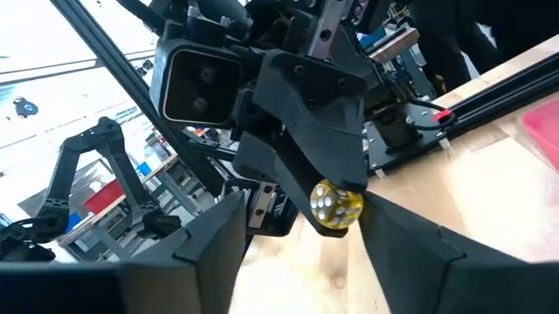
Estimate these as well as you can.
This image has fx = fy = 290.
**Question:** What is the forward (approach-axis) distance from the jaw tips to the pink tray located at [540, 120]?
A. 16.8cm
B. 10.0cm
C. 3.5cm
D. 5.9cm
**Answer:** A.

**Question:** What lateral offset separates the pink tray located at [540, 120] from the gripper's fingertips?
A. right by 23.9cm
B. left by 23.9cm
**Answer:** A.

